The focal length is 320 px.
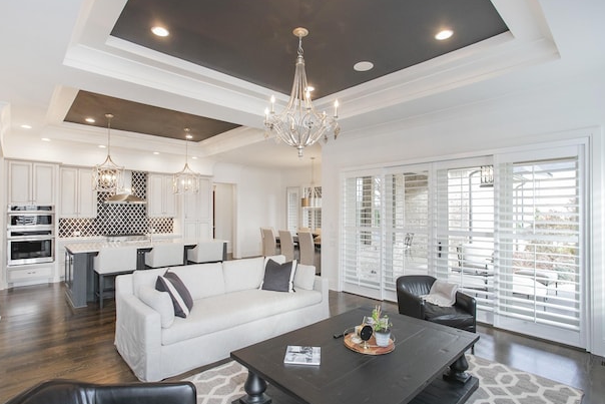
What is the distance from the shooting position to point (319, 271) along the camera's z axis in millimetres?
7660

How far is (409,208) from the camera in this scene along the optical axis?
514 cm

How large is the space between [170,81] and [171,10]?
1.28 metres

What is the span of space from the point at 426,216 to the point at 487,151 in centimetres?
123

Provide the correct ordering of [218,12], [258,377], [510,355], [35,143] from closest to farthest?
[258,377] < [218,12] < [510,355] < [35,143]

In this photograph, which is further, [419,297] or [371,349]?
[419,297]

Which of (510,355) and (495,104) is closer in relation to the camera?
(510,355)

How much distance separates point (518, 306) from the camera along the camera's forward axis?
3973 mm

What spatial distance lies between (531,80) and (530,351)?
2.94 metres

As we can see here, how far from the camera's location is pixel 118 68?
3472mm

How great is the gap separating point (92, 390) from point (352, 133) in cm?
515

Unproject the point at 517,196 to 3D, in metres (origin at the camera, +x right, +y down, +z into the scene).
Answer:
(2.63, -0.06, 4.00)

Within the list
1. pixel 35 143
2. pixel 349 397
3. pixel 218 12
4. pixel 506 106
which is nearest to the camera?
pixel 349 397

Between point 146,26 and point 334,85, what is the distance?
2339mm

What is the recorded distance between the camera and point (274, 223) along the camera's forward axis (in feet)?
36.1

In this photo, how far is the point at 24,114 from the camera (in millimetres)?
4787

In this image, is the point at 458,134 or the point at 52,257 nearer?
the point at 458,134

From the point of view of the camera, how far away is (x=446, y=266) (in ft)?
15.3

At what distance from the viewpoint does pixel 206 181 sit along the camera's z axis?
9032 millimetres

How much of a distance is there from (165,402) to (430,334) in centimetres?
213

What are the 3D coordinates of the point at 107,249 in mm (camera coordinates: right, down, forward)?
(-3002, 724, 4913)

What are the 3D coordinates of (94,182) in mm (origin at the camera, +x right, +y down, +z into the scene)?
(-4054, -371, 6206)

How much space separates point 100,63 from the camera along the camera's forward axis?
3.34 m
